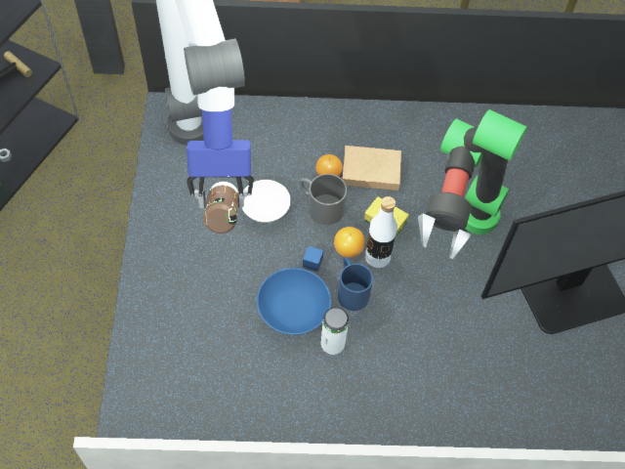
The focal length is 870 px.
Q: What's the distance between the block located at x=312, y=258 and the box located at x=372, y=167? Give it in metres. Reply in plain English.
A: The distance from the block located at x=312, y=258 to the box located at x=372, y=167 is 0.30 meters.
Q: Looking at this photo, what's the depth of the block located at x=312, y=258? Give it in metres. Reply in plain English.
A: From the lens, the block located at x=312, y=258 is about 2.00 meters away.
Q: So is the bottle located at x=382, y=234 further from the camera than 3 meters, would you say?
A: nope
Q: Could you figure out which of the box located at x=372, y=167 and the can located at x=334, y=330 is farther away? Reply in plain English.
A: Between the box located at x=372, y=167 and the can located at x=334, y=330, the more distant from the lens is the box.
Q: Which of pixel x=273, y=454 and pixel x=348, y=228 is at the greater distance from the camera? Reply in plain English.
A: Of pixel x=273, y=454 and pixel x=348, y=228, the one with the larger depth is pixel x=348, y=228.
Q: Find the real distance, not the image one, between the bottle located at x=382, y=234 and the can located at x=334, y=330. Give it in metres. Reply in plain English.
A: The distance from the bottle located at x=382, y=234 to the can located at x=334, y=330 is 0.25 meters.
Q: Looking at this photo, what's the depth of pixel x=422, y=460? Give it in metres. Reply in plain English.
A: The depth of pixel x=422, y=460 is 1.70 meters.
